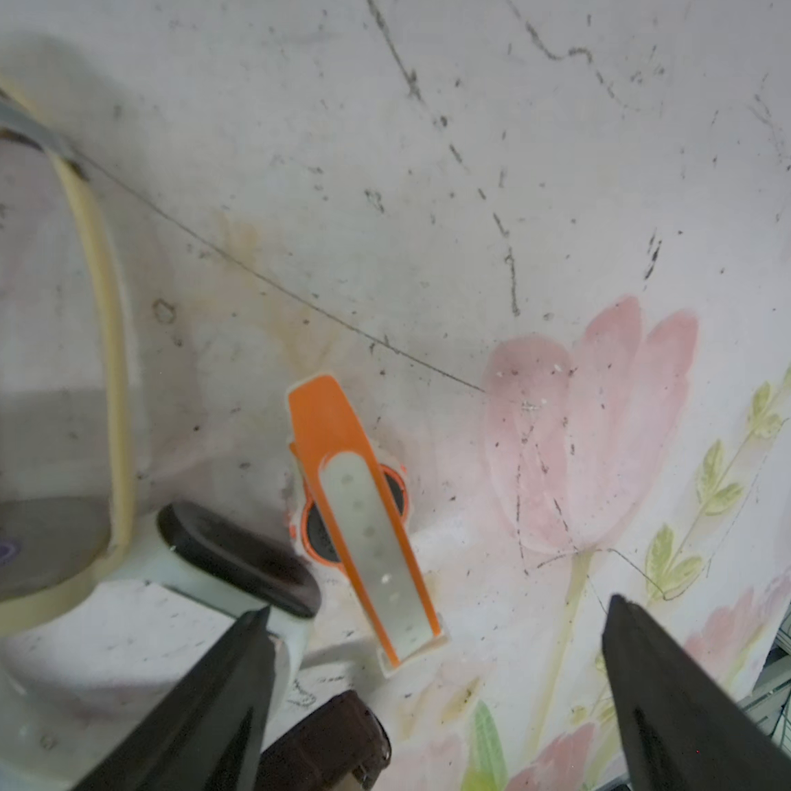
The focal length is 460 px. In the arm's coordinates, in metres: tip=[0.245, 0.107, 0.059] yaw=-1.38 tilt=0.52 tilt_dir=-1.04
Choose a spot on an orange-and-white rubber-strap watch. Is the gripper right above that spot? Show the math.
Orange-and-white rubber-strap watch: at (362, 510)
Spot straight below the gripper: (424, 610)
Error right in the image ~ -0.012 m
Error up in the image ~ 0.025 m
Image right, in the arm's axes = (cos(yaw), sin(yaw)) = (cos(-1.38), sin(-1.38)) = (0.190, -0.982)
Image up, in the arm's axes = (-sin(yaw), cos(yaw)) = (0.982, 0.190)
Move = error right * image right + error up * image up = -0.012 * (0.190, -0.982) + 0.025 * (0.982, 0.190) = (0.022, 0.017) m
Target = tip + move = (0.245, 0.107) + (0.022, 0.017) = (0.267, 0.124) m
Length of the move = sqrt(0.022**2 + 0.017**2) = 0.028 m
Lined up (within 0.02 m)? 0.028 >= 0.02, so no
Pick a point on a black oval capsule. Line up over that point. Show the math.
Black oval capsule: at (241, 566)
Spot straight below the gripper: (424, 610)
Error right in the image ~ -0.034 m
Error up in the image ~ 0.008 m
Image right, in the arm's axes = (cos(yaw), sin(yaw)) = (cos(-1.38), sin(-1.38)) = (0.190, -0.982)
Image up, in the arm's axes = (-sin(yaw), cos(yaw)) = (0.982, 0.190)
Move = error right * image right + error up * image up = -0.034 * (0.190, -0.982) + 0.008 * (0.982, 0.190) = (0.001, 0.035) m
Target = tip + move = (0.245, 0.107) + (0.001, 0.035) = (0.246, 0.142) m
Length of the move = sqrt(0.001**2 + 0.035**2) = 0.035 m
Already lined up (within 0.02 m)? 0.035 >= 0.02, so no
